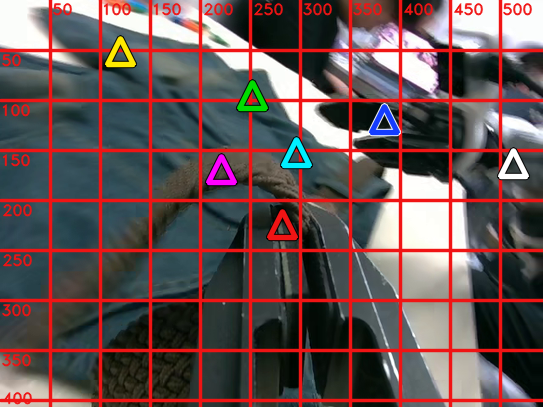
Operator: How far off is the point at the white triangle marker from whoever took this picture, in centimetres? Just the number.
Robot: 30.0
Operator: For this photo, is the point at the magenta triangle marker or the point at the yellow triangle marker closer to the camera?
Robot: point at the magenta triangle marker
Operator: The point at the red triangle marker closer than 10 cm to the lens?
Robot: Yes
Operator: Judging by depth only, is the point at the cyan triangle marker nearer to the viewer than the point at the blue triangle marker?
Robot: No
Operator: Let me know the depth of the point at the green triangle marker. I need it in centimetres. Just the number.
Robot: 50.7
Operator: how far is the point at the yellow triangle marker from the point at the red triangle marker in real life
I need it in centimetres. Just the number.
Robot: 42.9
